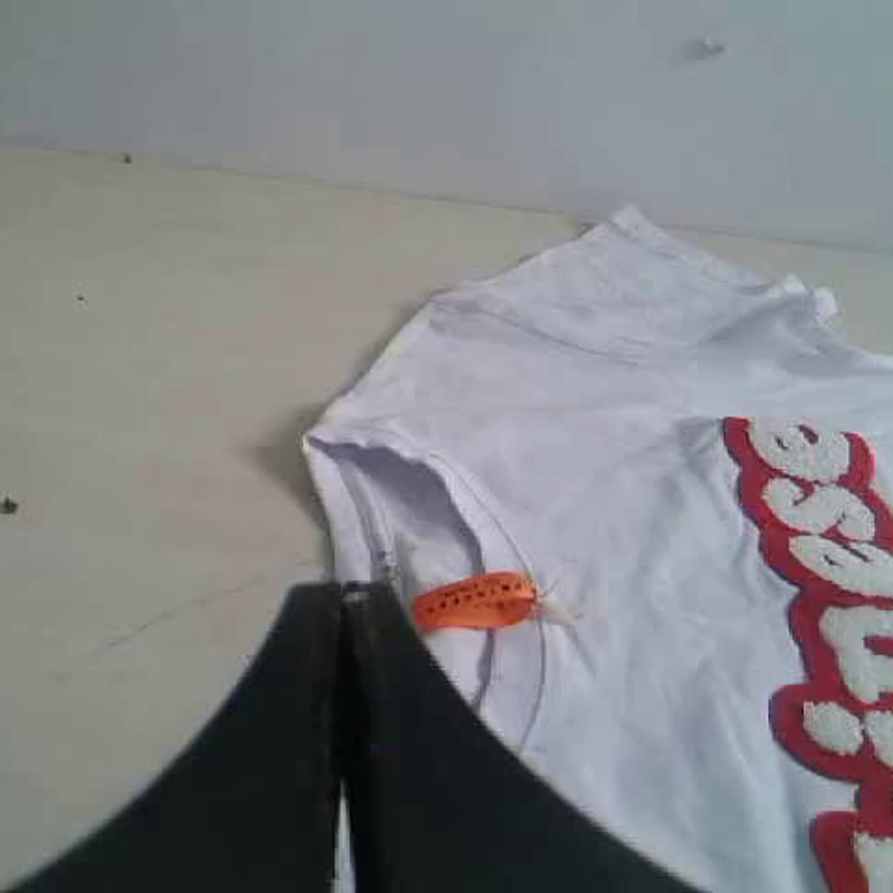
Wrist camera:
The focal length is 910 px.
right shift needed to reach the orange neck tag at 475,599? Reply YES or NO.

YES

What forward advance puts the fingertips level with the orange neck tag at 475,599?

Around 7.4 in to go.

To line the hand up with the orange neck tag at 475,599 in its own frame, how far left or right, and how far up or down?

Shift 1.9 in to the right and 4.4 in down.

